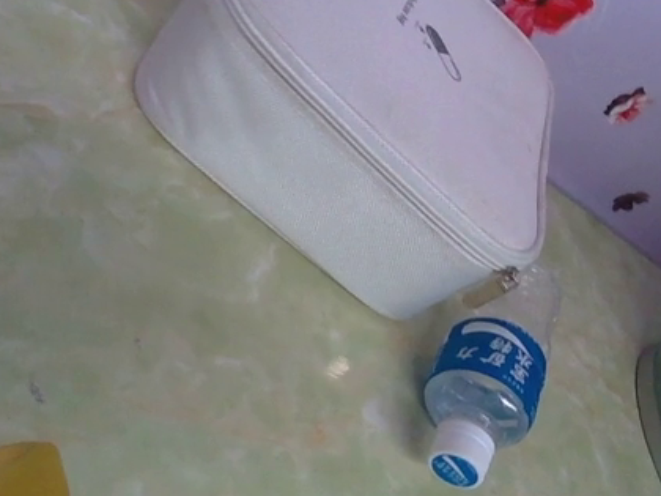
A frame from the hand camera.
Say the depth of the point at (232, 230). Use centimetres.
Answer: 33.1
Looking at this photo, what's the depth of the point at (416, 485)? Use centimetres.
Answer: 33.5
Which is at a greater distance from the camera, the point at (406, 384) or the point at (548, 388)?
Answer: point at (548, 388)
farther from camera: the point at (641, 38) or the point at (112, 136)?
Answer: point at (641, 38)
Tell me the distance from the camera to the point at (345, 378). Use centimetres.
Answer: 33.5
